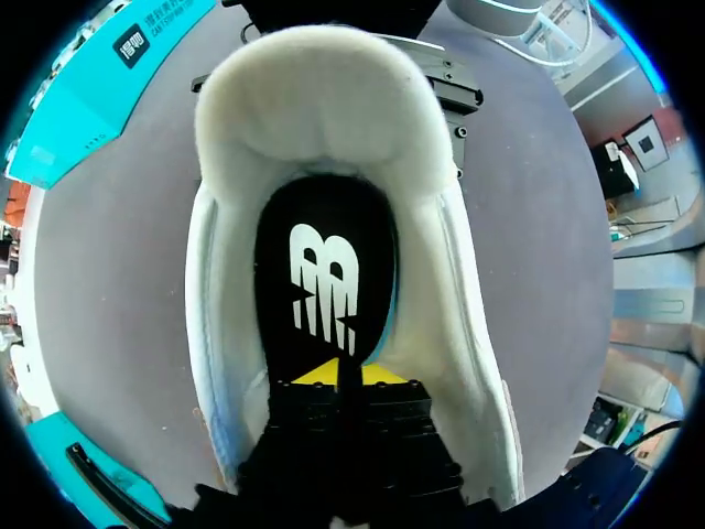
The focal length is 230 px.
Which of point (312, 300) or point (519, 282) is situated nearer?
point (312, 300)

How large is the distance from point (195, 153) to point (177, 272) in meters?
0.091

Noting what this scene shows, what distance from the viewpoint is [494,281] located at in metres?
0.148

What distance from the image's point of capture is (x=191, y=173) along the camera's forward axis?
0.132 meters

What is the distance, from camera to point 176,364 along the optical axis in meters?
0.124

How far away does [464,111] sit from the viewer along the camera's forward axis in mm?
76

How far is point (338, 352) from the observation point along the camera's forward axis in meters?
0.106

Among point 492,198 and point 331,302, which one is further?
point 492,198

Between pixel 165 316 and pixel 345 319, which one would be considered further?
pixel 165 316

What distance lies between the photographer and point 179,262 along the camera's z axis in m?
0.128

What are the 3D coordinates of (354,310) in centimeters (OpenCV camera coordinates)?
(0.1, 1.8, 10.2)

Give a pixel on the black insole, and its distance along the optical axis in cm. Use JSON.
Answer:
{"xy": [326, 277], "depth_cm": 10.3}

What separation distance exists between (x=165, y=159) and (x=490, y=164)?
270mm

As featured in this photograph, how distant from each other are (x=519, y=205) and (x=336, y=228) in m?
0.164

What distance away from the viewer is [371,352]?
10.5 centimetres

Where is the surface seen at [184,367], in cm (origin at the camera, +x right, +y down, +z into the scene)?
(-11.8, 7.0, 12.4)

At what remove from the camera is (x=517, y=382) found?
5.77 inches

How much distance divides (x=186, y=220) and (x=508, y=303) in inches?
9.58
